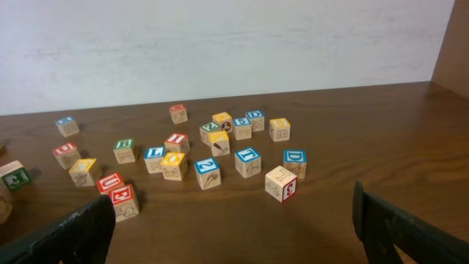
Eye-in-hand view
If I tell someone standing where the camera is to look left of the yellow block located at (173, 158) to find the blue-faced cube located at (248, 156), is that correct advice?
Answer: no
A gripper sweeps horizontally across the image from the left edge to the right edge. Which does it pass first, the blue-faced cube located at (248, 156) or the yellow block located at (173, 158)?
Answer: the yellow block
